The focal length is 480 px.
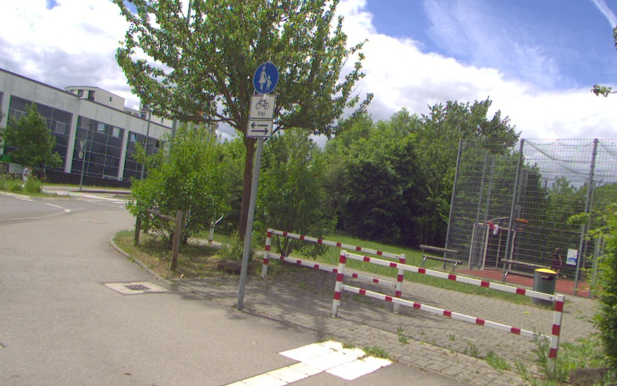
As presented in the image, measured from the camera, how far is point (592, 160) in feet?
57.8

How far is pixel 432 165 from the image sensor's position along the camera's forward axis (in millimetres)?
27652

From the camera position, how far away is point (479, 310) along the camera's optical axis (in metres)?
8.96

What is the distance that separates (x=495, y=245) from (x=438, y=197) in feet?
14.6

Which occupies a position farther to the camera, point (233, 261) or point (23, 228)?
point (23, 228)

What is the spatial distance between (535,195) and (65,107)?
49830mm

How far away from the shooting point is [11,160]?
145 ft

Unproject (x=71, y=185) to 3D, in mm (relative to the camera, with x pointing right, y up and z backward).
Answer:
(-19359, 516, -41650)

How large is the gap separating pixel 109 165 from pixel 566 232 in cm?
5359

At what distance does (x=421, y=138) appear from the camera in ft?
115

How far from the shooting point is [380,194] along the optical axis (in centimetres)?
2885

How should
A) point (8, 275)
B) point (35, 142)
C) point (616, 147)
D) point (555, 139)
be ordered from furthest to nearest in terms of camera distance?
point (35, 142) > point (555, 139) > point (616, 147) > point (8, 275)

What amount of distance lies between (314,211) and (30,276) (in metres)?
5.84

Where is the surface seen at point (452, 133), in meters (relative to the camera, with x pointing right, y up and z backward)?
(9.14, 3.62, -30.20)

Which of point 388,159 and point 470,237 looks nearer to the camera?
point 470,237

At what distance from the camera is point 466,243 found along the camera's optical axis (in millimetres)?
24836

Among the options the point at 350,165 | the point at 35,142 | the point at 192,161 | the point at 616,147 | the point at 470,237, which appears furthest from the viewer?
the point at 35,142

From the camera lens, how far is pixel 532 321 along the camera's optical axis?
858 centimetres

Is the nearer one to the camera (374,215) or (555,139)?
(555,139)

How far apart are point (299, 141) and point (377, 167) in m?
4.83

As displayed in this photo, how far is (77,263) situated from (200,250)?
3.27m

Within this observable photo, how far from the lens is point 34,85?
171ft

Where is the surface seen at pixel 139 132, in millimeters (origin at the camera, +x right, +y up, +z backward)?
(-22155, 7548, -66527)
